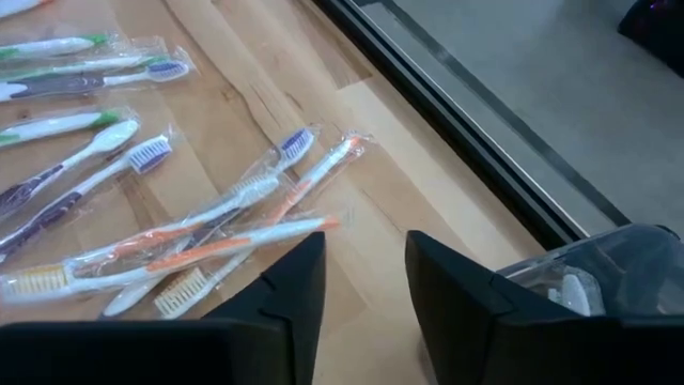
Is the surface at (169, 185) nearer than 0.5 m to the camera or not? yes
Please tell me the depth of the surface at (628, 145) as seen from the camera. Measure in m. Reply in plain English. The surface at (628, 145) sits about 1.59 m away.
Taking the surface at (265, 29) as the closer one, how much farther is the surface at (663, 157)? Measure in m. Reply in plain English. Estimated 1.24 m.
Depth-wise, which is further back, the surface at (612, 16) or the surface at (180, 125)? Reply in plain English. I think the surface at (612, 16).
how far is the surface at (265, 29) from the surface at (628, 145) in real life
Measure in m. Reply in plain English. Around 1.88 m.
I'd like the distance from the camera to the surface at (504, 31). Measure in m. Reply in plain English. It's roughly 1.89 m from the lens.
